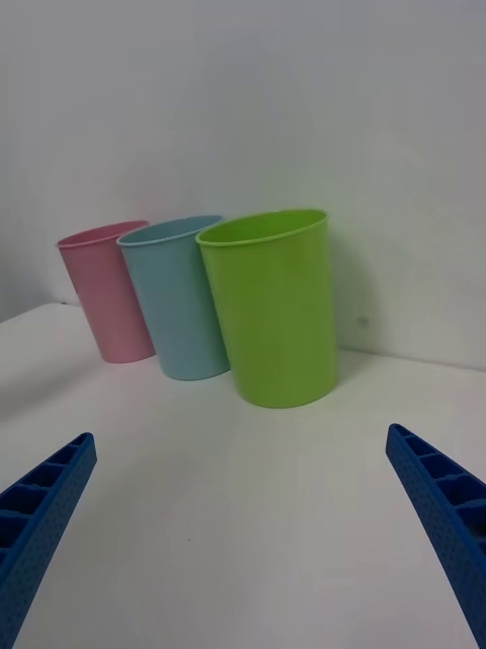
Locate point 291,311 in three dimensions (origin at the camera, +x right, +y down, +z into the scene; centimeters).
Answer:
(6.0, -1.8, 45.7)

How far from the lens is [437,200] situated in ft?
1.49

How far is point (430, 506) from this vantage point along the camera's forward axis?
0.11 meters

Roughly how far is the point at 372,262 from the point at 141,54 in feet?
1.54

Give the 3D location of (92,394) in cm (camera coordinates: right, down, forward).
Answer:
(-23.4, 10.8, 63.7)

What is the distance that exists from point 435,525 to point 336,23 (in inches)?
20.16

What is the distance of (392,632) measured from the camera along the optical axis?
271 mm

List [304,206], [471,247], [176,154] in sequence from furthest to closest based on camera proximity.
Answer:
[176,154], [304,206], [471,247]

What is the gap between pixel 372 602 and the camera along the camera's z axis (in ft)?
0.94

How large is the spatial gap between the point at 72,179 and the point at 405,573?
87.7 centimetres

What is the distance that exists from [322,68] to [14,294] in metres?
1.10

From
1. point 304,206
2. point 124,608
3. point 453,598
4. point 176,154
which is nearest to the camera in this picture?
point 453,598

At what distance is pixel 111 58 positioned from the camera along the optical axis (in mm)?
637

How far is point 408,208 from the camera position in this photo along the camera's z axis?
18.75 inches

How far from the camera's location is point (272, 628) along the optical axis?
0.940 ft

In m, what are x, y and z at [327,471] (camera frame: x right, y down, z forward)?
(0.091, 0.147, 0.407)

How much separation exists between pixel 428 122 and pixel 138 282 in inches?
16.03

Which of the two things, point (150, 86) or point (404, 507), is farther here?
point (150, 86)

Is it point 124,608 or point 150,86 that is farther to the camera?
point 150,86

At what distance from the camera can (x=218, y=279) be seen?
0.47m

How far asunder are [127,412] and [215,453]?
175 millimetres

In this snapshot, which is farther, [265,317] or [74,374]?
[74,374]

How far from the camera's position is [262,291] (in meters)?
0.45
